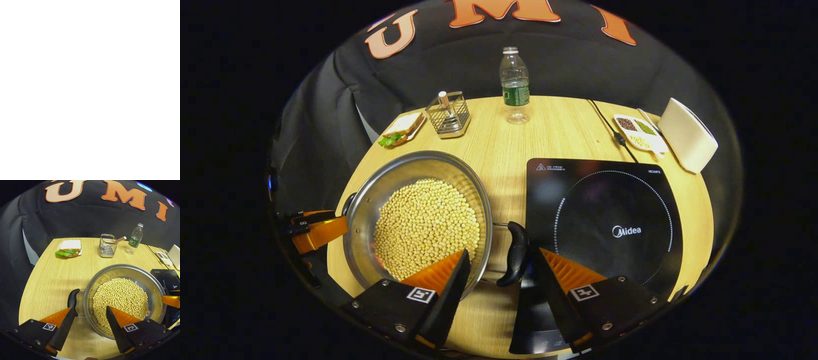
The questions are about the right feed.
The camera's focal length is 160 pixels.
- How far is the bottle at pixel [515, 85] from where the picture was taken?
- 28.3 centimetres.
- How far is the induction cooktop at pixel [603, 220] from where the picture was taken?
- 16.7 centimetres.
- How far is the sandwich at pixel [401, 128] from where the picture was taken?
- 39.6 centimetres.
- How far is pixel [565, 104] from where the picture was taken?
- 42.0 centimetres.
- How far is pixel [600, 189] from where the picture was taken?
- 18.9 centimetres.
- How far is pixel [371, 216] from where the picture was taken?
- 23.6 centimetres.
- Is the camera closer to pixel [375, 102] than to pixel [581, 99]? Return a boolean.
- False
